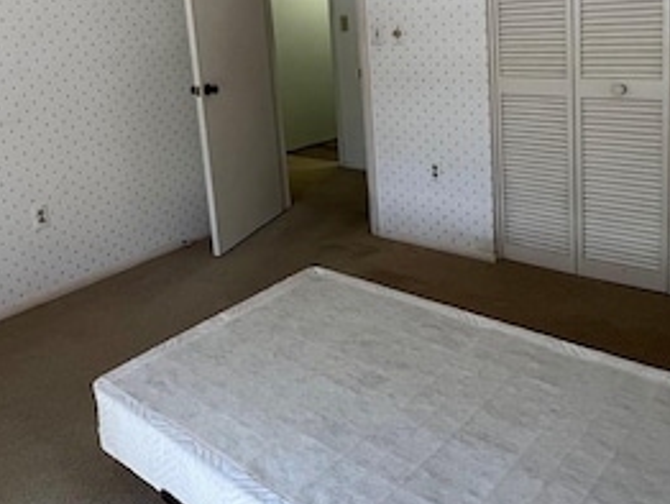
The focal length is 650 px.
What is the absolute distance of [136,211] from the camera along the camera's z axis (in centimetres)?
353

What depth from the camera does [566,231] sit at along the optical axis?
3113 millimetres

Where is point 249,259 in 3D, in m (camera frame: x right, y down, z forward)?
(-0.47, 0.00, 3.54)

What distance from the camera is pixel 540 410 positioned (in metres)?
1.59

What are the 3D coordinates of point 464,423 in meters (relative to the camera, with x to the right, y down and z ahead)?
(0.27, 0.35, 1.57)

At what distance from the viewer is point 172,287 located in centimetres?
328

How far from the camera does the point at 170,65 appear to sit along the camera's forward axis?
11.4ft

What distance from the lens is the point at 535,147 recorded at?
9.95 feet

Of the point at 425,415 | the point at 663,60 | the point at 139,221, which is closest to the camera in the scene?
the point at 425,415

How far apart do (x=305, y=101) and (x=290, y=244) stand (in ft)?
8.50

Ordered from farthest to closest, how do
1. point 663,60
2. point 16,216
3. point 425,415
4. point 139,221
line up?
1. point 139,221
2. point 16,216
3. point 663,60
4. point 425,415

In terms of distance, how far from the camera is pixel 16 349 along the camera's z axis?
281 cm

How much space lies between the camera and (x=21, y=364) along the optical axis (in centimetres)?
269

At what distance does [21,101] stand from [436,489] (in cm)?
251

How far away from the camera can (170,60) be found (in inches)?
137

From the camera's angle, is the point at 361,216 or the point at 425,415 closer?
the point at 425,415

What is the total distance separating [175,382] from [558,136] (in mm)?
2029

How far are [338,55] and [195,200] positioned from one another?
78.3 inches

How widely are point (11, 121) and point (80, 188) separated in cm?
49

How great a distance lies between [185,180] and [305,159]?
2.03m

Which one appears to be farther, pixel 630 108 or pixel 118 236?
pixel 118 236

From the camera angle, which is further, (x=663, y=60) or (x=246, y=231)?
(x=246, y=231)

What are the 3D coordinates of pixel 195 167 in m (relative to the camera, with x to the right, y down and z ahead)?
(-0.83, -0.52, 3.79)
